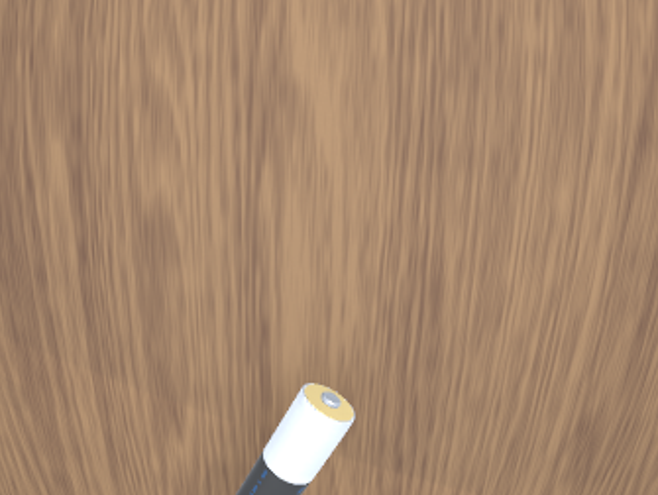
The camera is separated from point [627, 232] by 10.8 centimeters.
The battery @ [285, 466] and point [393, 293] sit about 4.7 centimeters from each other.
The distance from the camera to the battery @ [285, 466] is 10.7 centimeters.
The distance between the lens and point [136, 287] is 11.3 centimeters.
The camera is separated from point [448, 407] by 11.8 centimeters.
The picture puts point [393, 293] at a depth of 11.2 centimeters.
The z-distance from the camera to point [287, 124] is 10.5 centimeters.
